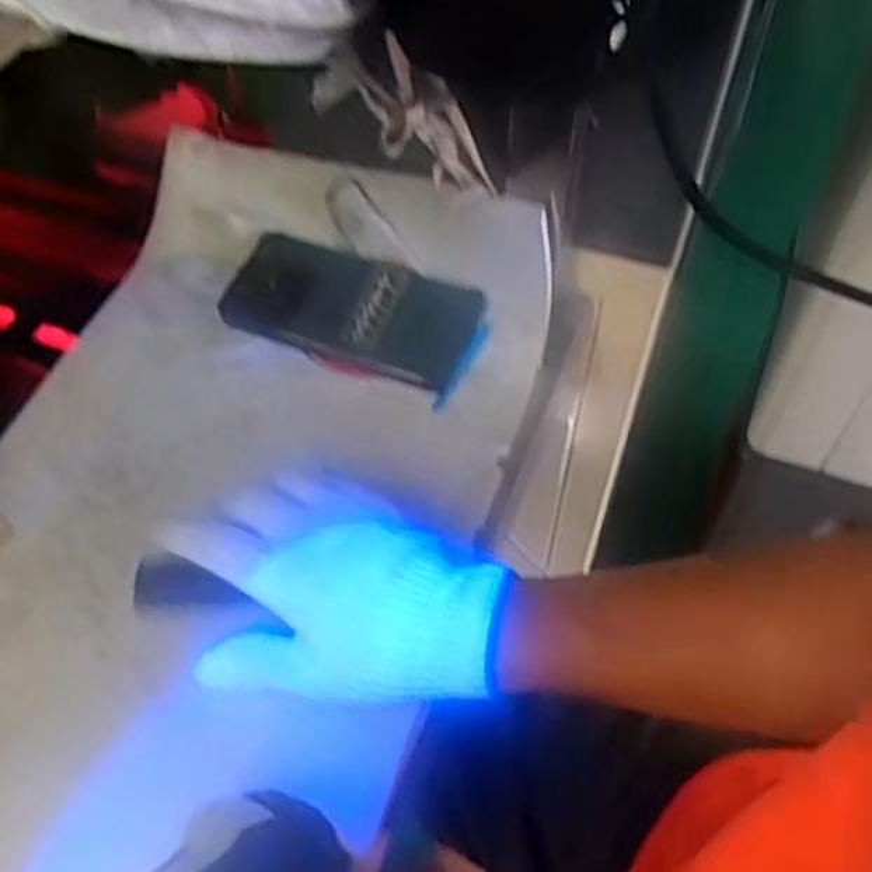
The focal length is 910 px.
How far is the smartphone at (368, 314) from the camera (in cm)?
59.7
